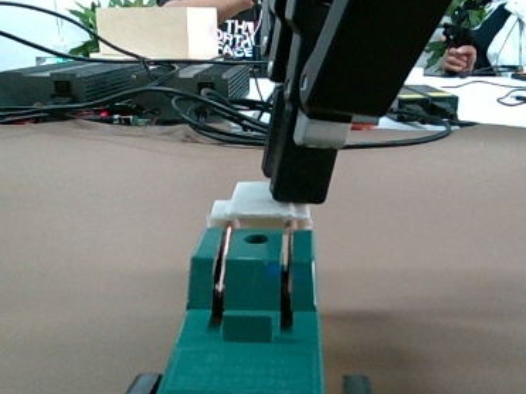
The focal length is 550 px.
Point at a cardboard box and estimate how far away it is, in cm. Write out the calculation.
Location: (148, 31)
Edge pixels: (98, 33), (216, 33)
Size in pixels = 216 − 98 = 118 px
True size ≈ 26.1 cm
Depth = focal length × true size ÷ size in pixels = 550 × 26.1 ÷ 118 = 121.7 cm
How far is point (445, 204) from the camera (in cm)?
37.8
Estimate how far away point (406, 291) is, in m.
0.26
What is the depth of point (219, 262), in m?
0.18
